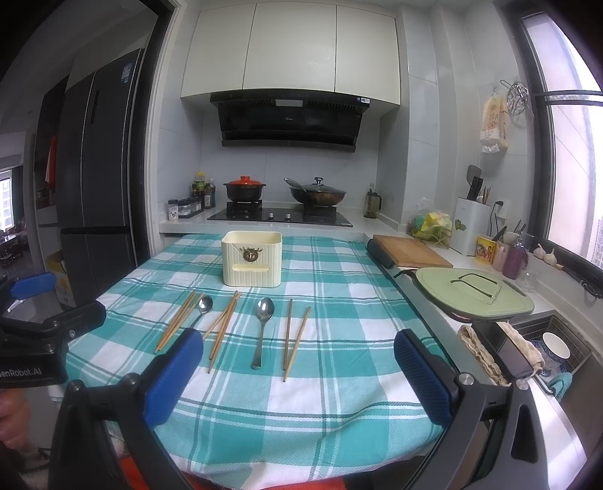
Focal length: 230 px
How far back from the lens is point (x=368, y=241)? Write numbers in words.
ninety-three centimetres

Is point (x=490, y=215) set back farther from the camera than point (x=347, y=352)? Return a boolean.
true

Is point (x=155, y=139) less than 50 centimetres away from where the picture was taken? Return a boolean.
false

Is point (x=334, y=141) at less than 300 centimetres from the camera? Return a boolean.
true

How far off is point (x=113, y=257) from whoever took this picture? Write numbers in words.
one hundred three centimetres

